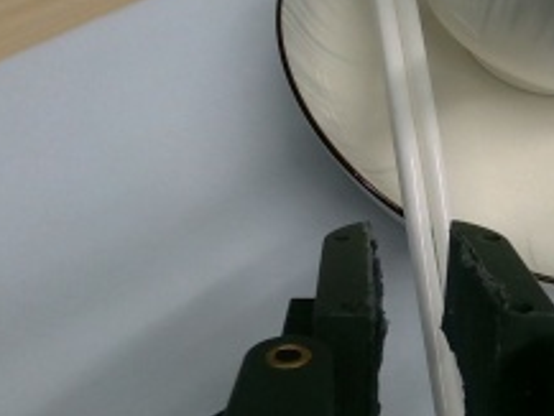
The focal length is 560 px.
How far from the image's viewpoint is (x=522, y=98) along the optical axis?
0.185 meters

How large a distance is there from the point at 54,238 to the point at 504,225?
0.134 metres

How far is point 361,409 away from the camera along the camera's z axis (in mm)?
71

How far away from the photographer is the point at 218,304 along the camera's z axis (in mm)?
162

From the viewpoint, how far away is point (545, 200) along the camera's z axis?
6.55 inches

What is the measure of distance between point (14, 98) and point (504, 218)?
6.49 inches

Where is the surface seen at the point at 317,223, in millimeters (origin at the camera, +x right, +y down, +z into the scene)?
(13, 5, 173)

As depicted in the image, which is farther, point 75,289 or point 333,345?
point 75,289

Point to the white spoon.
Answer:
[414,169]

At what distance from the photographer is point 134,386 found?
0.152m

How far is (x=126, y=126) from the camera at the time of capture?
0.635 feet

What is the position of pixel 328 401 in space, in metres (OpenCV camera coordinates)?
(0.006, 0.022, 0.060)

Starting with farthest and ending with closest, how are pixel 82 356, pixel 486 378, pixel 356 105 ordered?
1. pixel 356 105
2. pixel 82 356
3. pixel 486 378

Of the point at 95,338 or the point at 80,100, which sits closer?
the point at 95,338

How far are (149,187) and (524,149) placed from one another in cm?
12.3

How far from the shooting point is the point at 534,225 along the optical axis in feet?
0.524

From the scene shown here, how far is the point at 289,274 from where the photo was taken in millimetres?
165

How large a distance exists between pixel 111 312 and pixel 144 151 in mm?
54
